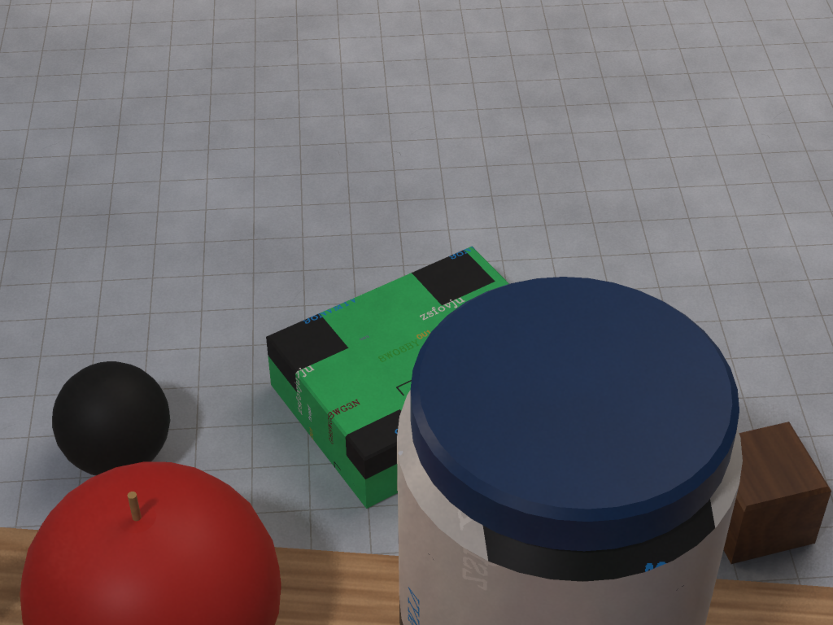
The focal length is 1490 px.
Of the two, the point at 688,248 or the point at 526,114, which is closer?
the point at 688,248

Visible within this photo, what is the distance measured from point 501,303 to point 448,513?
0.06 m

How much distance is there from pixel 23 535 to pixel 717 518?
9.95 inches

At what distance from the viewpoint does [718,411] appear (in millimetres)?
353

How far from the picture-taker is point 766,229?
0.61 m

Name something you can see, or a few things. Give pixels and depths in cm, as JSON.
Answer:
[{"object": "jar", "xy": [565, 461], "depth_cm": 34.2}, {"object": "ball", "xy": [110, 417], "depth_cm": 49.5}]

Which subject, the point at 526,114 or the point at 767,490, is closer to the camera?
the point at 767,490

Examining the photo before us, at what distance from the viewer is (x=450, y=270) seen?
1.825ft

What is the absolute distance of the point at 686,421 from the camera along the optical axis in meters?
0.35

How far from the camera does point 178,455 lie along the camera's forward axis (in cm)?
52.9

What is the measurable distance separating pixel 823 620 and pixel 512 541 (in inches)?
6.99

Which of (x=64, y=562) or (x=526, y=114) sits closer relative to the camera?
(x=64, y=562)

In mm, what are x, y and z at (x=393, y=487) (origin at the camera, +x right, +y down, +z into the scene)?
(-8, 60, 512)

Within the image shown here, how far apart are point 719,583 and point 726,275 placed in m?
0.15

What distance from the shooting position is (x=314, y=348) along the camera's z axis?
0.53 meters

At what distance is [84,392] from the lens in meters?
0.50

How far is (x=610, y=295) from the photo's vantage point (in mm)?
381

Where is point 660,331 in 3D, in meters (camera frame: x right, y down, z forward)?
(0.061, 0.005, 0.371)
